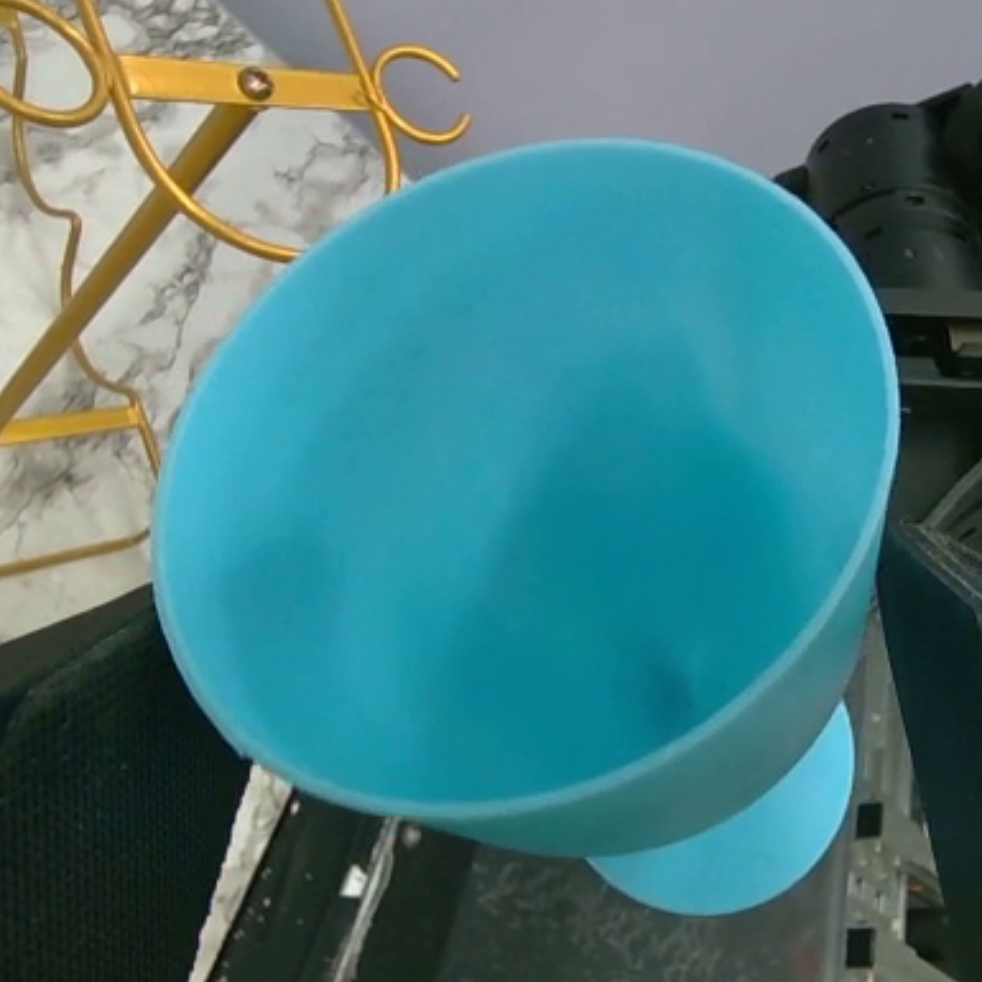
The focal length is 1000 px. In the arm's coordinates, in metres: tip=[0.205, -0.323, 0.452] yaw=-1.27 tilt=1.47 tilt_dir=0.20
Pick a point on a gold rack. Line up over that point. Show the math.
Gold rack: pixel (235, 90)
Where the gripper would land: (585, 545)
Error right in the image ≈ -0.040 m
Error up in the image ≈ 0.156 m
Image right, in the arm's axes = (cos(yaw), sin(yaw)) = (cos(-1.27), sin(-1.27)) = (0.296, -0.955)
Image up, in the arm's axes = (-sin(yaw), cos(yaw)) = (0.955, 0.296)
Move = error right × image right + error up × image up = -0.040 × (0.296, -0.955) + 0.156 × (0.955, 0.296) = (0.137, 0.084) m
Target = tip + move = (0.205, -0.323) + (0.137, 0.084) = (0.342, -0.239) m
Length of the move = √(0.137² + 0.084²) = 0.161 m
Already lined up (within 0.02 m)? 0.161 ≥ 0.02, so no
